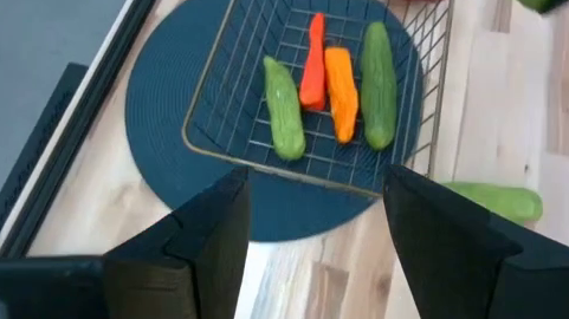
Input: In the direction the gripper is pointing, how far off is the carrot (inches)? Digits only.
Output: 13.4
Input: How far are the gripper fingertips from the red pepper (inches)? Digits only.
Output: 14.7
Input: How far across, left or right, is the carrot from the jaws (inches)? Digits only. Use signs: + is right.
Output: 2.3
